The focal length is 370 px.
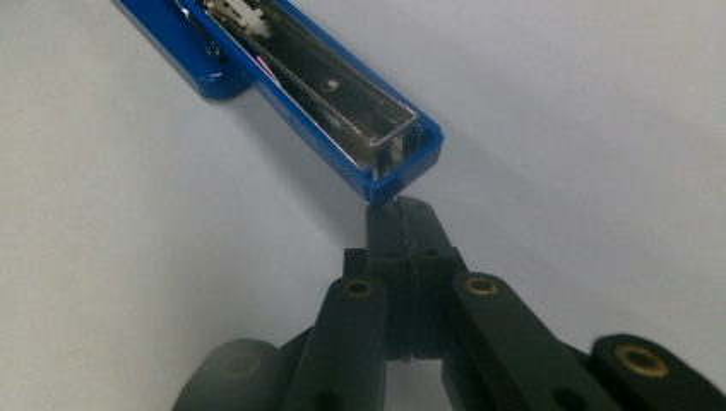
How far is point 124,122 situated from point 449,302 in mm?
139

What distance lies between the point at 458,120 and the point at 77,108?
0.487ft

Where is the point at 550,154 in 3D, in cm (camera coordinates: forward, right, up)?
(13.4, 6.8, 1.8)

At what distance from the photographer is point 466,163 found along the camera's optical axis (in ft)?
0.438

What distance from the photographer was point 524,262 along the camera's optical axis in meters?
0.119

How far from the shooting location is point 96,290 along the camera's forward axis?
0.388 feet

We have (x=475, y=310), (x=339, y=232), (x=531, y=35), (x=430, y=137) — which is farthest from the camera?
(x=531, y=35)

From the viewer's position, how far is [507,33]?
0.157 metres

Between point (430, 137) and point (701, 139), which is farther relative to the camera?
point (701, 139)

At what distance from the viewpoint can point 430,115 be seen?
0.464 ft

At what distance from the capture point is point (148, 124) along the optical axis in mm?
142

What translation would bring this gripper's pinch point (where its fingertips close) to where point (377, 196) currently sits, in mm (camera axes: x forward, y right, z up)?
(-27, -5, 9)

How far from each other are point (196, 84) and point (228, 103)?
0.014 m

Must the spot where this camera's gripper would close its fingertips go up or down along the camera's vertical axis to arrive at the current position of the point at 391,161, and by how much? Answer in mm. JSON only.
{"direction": "up", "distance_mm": 18}

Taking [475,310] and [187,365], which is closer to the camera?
[475,310]

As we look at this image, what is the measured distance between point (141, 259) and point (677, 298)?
17.1 centimetres

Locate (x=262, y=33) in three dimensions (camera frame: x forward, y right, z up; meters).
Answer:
(0.114, -0.031, 0.053)

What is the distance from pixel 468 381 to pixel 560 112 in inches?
4.60

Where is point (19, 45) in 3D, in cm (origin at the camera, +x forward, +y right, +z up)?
(15.9, -14.7, 6.8)

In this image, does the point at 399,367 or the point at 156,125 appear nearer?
the point at 399,367

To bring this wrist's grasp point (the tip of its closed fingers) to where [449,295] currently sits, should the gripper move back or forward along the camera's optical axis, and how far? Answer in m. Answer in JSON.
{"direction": "back", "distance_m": 0.041}

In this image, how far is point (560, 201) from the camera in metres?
0.127

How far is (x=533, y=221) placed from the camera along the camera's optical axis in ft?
0.410

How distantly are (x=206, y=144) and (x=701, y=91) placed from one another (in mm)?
191

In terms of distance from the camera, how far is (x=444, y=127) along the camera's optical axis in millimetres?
139

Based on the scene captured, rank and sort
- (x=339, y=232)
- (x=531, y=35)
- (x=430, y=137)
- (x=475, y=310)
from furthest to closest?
(x=531, y=35) > (x=339, y=232) > (x=430, y=137) > (x=475, y=310)

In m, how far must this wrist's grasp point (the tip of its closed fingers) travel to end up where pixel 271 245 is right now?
0.041
